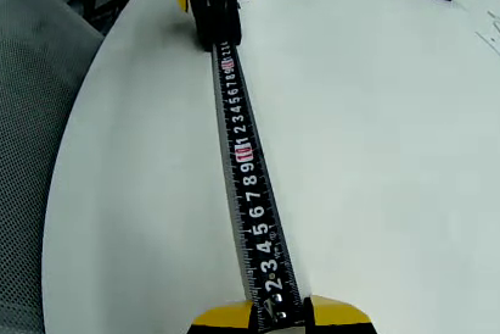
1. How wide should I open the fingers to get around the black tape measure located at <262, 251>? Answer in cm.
2.5 centimetres.
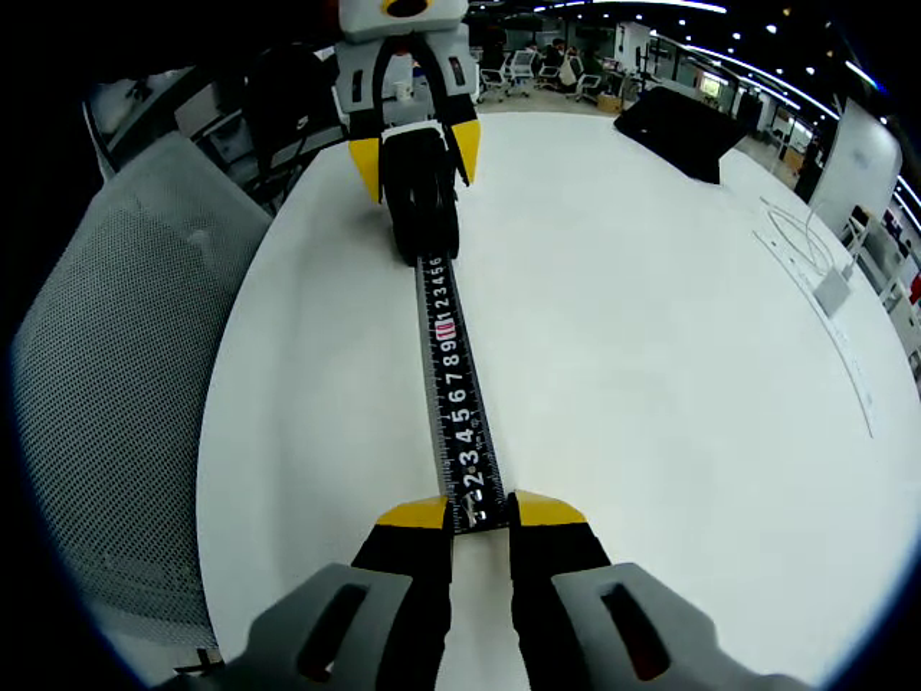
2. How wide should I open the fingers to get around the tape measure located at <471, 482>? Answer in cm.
2.5 centimetres.
